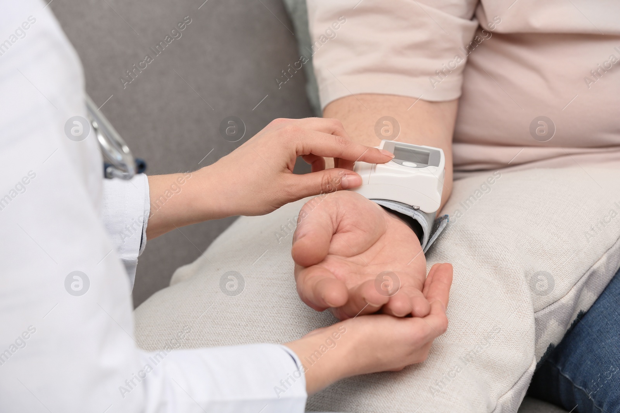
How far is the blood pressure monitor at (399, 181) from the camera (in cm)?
151.6
